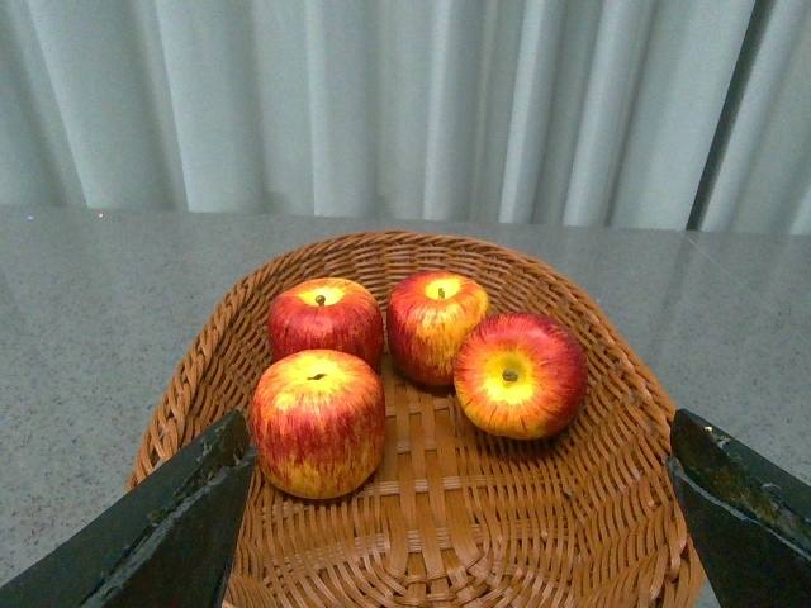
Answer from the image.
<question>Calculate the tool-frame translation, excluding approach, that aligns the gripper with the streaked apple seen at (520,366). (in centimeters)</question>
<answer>Right 5.0 centimeters, down 8.5 centimeters.</answer>
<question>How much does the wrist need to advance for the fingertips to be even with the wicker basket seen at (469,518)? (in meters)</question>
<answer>0.089 meters.</answer>
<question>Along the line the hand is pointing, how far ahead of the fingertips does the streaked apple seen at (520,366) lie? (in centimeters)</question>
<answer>13.4 centimeters.</answer>
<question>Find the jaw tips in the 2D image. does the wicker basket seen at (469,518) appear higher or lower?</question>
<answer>Lower.</answer>
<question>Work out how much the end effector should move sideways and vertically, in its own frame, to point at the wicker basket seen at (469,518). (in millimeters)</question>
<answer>Right 23 millimeters, down 145 millimeters.</answer>
